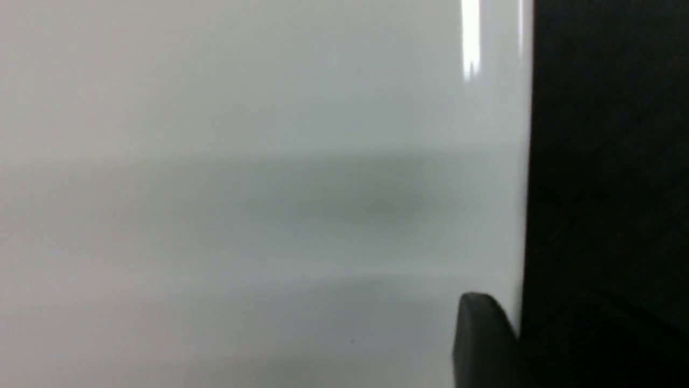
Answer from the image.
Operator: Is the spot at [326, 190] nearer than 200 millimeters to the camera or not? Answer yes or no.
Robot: Yes.
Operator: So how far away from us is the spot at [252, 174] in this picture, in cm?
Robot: Approximately 14.5 centimeters.
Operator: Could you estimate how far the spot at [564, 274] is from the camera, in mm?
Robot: Approximately 152 millimeters.
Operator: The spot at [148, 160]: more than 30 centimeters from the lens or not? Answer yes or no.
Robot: No.
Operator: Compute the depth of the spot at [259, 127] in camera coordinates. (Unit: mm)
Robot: Approximately 141 millimeters.
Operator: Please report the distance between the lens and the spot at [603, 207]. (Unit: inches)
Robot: Approximately 5.7 inches.
